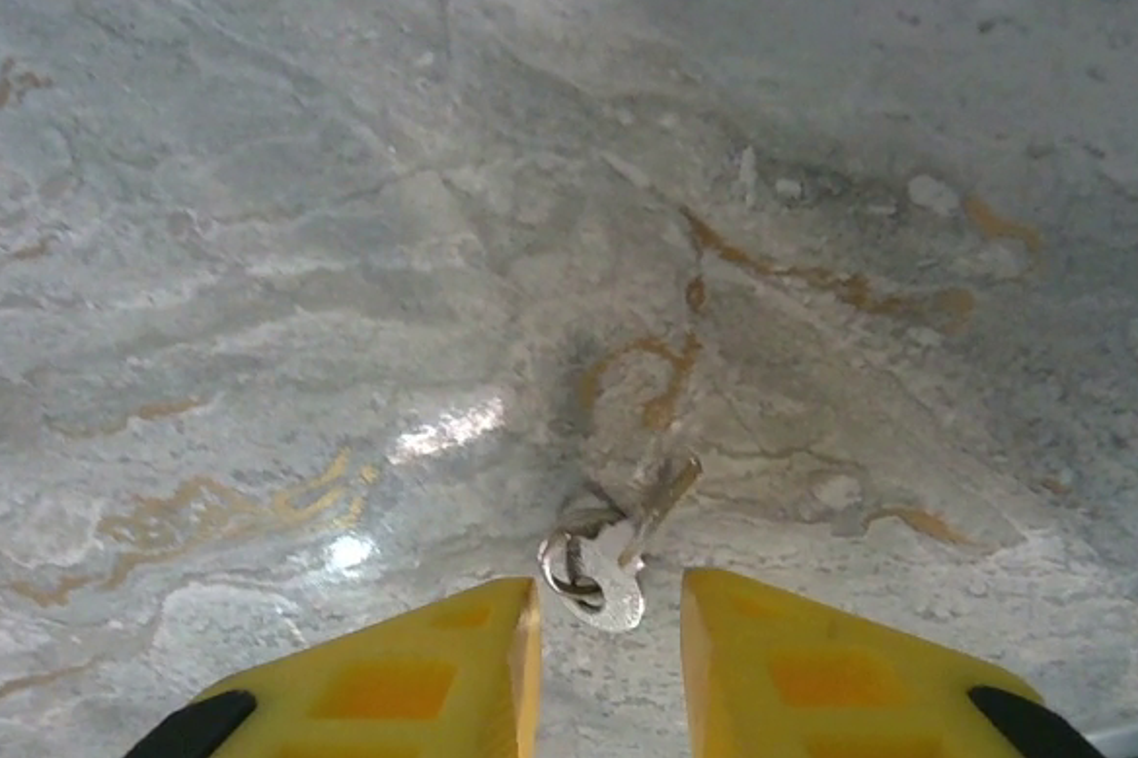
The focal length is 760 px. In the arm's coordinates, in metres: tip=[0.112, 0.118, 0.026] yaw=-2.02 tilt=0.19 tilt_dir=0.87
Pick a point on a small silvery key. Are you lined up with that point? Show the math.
Small silvery key: at (599, 544)
Where the gripper would land: (632, 527)
Gap right in the picture: about -0.004 m
Gap up in the picture: about -0.003 m
Picture right, in the arm's axes = (cos(yaw), sin(yaw)) = (cos(-2.02), sin(-2.02)) = (-0.434, -0.901)
Picture up, in the arm's axes = (-sin(yaw), cos(yaw)) = (0.901, -0.434)
Move = gap right * picture right + gap up * picture up = -0.004 * (-0.434, -0.901) + (-0.003) * (0.901, -0.434) = (-0.001, 0.005) m
Target = tip + move = (0.112, 0.118) + (-0.001, 0.005) = (0.111, 0.123) m
Length of the move = sqrt((-0.001)^2 + 0.005^2) = 0.005 m
Lined up (within 0.02 m)? 0.005 < 0.02, so yes
